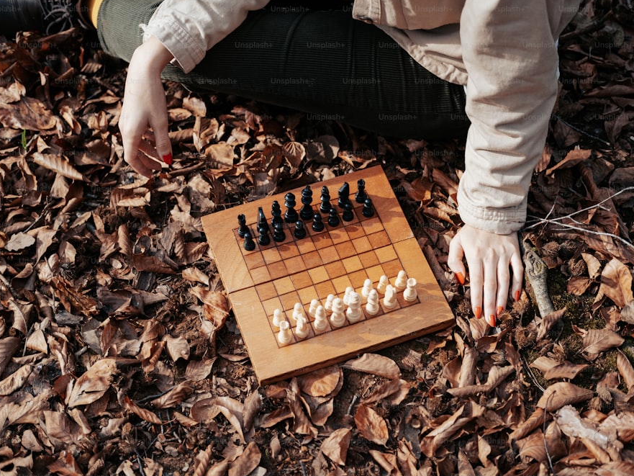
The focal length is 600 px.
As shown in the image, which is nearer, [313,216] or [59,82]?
[313,216]

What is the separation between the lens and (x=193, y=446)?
2.17 meters

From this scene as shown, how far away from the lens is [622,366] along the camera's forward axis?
2222 mm

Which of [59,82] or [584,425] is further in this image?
[59,82]

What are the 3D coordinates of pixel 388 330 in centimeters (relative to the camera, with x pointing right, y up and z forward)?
(28, -36, 231)

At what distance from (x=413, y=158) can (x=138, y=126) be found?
4.20 ft

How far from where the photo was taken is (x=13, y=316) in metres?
2.46

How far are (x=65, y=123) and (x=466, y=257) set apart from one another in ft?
6.81

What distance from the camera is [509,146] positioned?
7.16 ft

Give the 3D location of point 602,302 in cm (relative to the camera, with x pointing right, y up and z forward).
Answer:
(114, -26, 236)

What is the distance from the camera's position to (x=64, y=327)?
242cm

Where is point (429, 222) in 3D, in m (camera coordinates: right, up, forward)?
(0.50, 0.07, 2.67)

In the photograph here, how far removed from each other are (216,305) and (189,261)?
0.89ft

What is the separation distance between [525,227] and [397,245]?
1.82ft

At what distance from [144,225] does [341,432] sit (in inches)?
49.9

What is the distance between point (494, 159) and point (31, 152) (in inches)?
85.6

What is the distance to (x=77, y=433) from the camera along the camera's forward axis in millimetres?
2186

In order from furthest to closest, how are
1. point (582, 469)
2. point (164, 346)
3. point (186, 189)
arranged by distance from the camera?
point (186, 189) > point (164, 346) > point (582, 469)

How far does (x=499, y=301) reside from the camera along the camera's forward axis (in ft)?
7.70

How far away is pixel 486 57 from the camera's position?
205cm

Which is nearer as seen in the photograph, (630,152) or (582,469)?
(582,469)

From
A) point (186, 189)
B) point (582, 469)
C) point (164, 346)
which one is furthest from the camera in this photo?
point (186, 189)

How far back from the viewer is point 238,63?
266 cm
